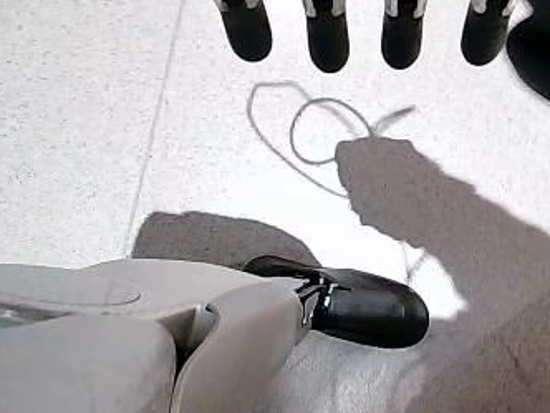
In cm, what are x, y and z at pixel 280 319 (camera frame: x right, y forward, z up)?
(0.4, 33.4, -7.2)

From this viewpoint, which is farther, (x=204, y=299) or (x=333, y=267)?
(x=333, y=267)

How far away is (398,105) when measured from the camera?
53.3 centimetres

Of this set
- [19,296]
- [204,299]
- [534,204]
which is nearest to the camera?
[19,296]

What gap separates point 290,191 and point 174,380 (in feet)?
1.174

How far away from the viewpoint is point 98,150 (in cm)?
57.0

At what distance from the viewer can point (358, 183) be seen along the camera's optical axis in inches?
21.03

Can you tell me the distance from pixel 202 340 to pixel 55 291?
65 mm

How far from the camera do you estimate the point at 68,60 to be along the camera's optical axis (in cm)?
58.1

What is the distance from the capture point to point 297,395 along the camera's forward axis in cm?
53.0

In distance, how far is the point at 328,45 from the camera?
0.183 m

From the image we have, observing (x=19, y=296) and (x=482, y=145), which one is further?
(x=482, y=145)

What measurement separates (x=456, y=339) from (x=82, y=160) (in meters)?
0.429

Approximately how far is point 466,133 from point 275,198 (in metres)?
0.210

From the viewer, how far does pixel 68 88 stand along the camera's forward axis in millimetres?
579

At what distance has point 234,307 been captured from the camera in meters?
0.266

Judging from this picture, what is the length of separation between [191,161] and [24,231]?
0.184 m

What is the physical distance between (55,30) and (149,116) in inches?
5.46

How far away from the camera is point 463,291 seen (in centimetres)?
51.1

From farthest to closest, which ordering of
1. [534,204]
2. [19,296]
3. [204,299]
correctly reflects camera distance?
[534,204]
[204,299]
[19,296]

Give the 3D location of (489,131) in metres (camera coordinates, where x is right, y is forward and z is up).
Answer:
(0.223, 0.516, 0.078)

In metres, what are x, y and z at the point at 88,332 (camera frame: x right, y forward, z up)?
(-0.060, 0.179, -0.041)
